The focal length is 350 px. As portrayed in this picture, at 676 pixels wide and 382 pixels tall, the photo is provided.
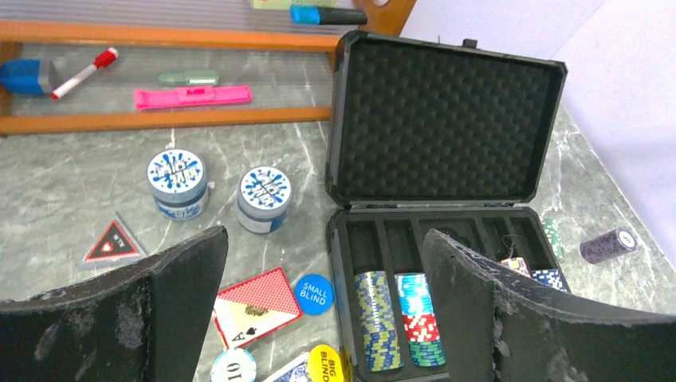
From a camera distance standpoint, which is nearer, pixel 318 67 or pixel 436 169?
pixel 436 169

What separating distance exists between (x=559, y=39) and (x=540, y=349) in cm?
97.7

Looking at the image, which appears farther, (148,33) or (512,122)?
(512,122)

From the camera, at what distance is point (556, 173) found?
0.670 meters

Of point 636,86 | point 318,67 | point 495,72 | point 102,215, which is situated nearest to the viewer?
point 102,215

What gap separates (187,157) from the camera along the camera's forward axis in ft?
1.324

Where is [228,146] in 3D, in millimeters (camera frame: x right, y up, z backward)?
(-160, 70, -507)

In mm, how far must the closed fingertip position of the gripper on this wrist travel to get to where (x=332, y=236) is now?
294

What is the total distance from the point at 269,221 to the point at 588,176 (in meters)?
0.659

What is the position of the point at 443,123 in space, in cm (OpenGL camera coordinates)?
(14.8, 9.7, -47.7)

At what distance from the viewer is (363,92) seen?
42.9 centimetres

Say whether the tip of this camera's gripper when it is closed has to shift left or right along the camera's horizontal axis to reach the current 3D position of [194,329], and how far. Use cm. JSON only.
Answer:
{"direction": "left", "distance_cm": 4.3}

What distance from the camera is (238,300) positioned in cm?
38.9

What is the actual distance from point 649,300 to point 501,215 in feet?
1.074

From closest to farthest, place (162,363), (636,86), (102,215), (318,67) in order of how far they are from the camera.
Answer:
(162,363), (102,215), (318,67), (636,86)

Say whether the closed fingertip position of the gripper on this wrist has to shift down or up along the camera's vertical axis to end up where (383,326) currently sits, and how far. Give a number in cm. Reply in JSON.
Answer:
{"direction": "down", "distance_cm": 12.7}

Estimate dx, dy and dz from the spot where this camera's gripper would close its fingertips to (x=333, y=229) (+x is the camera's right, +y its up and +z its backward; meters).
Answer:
(0.002, -0.028, -0.280)

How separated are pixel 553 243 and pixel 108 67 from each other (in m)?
0.760

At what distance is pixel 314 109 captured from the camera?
1.837 ft

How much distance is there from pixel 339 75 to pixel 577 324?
39.2 cm

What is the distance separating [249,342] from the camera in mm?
372

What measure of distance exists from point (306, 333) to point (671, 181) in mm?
755

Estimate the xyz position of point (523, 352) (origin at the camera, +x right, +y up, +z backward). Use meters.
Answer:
(0.037, -0.032, -0.068)

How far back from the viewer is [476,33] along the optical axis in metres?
0.727

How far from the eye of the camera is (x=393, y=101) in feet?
1.460

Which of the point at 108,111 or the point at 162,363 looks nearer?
the point at 162,363

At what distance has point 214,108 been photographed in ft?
1.687
